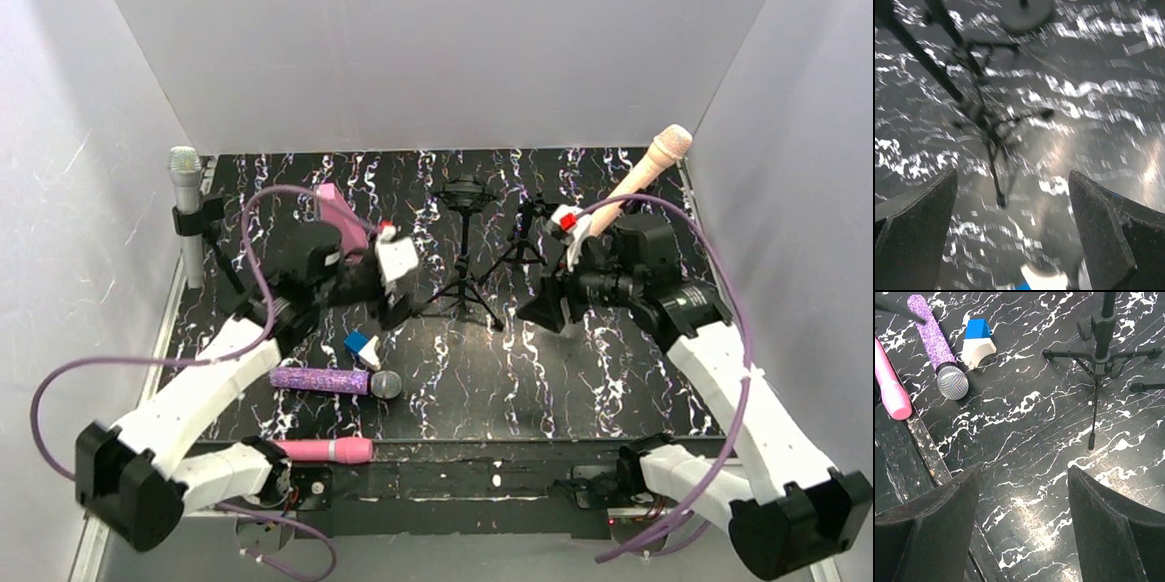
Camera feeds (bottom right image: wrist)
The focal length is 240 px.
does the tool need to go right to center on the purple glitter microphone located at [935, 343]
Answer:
no
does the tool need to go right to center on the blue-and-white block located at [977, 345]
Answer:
no
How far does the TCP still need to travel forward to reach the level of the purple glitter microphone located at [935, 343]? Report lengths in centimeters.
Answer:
about 31.6 cm
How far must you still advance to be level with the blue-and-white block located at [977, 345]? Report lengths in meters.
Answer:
about 0.300 m
